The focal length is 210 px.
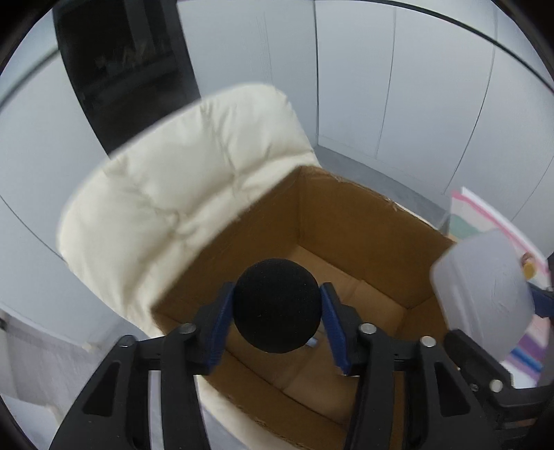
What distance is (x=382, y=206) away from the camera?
0.810 feet

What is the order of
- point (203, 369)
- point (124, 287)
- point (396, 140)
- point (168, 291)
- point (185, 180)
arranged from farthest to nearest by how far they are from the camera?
point (396, 140) > point (185, 180) > point (124, 287) > point (168, 291) > point (203, 369)

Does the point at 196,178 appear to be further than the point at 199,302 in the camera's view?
Yes

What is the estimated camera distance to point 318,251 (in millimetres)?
424

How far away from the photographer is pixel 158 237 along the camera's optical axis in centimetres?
30.2

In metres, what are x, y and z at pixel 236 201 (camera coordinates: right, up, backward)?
(-0.077, 0.066, -0.410)

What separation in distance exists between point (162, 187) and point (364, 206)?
30.2 cm

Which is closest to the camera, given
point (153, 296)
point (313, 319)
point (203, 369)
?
point (203, 369)

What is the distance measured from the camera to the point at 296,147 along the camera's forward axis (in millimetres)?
402

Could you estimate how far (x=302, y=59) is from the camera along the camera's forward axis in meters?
0.80

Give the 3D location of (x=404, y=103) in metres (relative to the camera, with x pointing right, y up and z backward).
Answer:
(0.628, 0.638, -0.743)

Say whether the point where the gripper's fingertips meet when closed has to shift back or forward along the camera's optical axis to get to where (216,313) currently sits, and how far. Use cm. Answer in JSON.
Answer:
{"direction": "back", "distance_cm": 4.5}

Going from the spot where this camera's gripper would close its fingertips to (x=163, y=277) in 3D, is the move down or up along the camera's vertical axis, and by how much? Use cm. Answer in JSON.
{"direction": "down", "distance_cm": 3.4}

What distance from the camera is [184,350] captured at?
0.203 ft

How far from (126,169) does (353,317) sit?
0.34 meters

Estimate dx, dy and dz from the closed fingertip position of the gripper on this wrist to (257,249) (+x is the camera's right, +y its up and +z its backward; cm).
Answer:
(-2.7, 1.2, -19.2)

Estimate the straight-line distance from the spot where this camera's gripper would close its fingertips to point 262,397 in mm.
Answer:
167

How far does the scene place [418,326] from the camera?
0.26 meters

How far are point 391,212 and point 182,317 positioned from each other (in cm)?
29.5

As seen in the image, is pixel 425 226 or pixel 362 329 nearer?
pixel 362 329

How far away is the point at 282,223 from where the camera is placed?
341 mm

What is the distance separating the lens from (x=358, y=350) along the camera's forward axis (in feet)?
0.22

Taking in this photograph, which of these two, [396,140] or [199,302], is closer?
[199,302]

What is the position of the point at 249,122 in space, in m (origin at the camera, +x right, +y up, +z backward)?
(-0.048, 0.205, -0.349)

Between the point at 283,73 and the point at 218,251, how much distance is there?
37.60 inches

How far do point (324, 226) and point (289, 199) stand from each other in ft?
0.27

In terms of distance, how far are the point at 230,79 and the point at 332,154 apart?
2.811 feet
